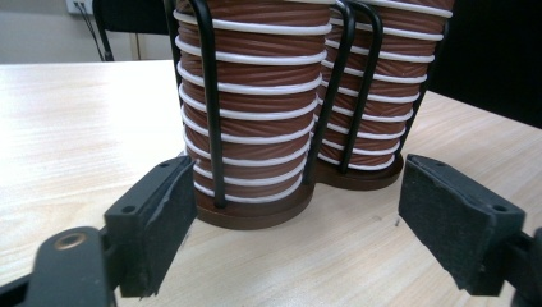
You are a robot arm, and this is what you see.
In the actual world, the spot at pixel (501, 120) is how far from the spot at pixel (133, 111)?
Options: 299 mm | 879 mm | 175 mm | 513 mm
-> 513 mm
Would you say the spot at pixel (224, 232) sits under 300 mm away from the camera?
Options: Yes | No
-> Yes
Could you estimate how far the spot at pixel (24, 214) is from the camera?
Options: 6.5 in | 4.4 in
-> 6.5 in
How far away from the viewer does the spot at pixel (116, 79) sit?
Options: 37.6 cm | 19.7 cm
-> 37.6 cm
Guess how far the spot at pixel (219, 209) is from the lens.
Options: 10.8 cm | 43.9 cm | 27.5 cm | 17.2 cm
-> 17.2 cm
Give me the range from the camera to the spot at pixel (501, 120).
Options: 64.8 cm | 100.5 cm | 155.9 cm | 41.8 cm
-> 41.8 cm
